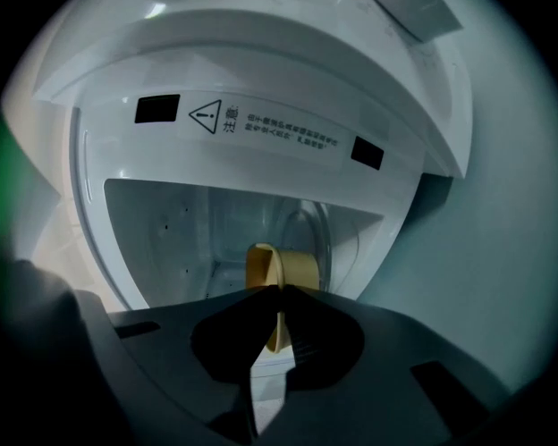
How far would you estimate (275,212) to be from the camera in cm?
32.9

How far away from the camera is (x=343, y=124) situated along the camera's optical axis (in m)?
0.048

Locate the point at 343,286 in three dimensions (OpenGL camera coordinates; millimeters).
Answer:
(64, -63, -120)

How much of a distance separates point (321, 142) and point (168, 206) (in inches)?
8.09

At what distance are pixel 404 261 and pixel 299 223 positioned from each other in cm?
16.8

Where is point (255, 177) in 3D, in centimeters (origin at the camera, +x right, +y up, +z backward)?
(-1.1, 2.0, -5.7)

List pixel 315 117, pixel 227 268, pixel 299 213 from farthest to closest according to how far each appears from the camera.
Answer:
pixel 227 268 → pixel 299 213 → pixel 315 117

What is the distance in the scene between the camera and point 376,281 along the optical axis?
12.3 centimetres

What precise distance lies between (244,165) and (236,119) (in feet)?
0.064

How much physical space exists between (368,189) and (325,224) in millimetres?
90

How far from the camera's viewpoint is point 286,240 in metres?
0.286

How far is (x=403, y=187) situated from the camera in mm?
71

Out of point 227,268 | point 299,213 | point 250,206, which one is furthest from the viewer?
point 227,268

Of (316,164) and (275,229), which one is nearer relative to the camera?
(316,164)

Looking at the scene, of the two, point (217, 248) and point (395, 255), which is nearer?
point (395, 255)

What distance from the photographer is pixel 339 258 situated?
126 mm

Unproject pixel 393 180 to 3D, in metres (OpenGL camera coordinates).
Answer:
(0.072, 0.026, -0.068)

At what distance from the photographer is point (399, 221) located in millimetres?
85

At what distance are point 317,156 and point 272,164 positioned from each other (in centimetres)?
2.1

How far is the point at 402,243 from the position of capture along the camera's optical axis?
0.101 m

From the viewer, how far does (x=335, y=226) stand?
0.446ft

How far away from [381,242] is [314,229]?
0.096 m

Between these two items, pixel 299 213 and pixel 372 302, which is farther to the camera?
pixel 299 213
